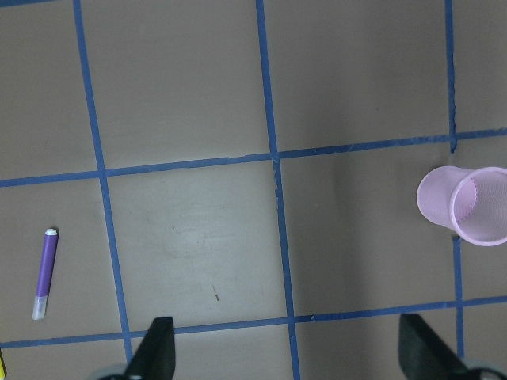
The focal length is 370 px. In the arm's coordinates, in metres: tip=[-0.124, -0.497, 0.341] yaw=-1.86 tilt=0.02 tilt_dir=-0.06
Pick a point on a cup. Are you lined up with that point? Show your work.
Cup: pixel (462, 199)
Going straight down, the gripper lands at: (268, 210)
Gap right in the picture ~ 0.266 m
Gap up in the picture ~ 0.011 m
Picture right, in the arm's axes = (cos(yaw), sin(yaw)) = (cos(-1.86), sin(-1.86)) = (-0.285, -0.958)
Picture up, in the arm's axes = (-sin(yaw), cos(yaw)) = (0.958, -0.285)
Move = gap right * picture right + gap up * picture up = 0.266 * (-0.285, -0.958) + 0.011 * (0.958, -0.285) = (-0.065, -0.258) m
Goal = tip + move = (-0.124, -0.497) + (-0.065, -0.258) = (-0.189, -0.755) m
Distance to move = sqrt((-0.065)**2 + (-0.258)**2) = 0.266 m
Lined up (within 0.02 m)? 0.266 >= 0.02, so no
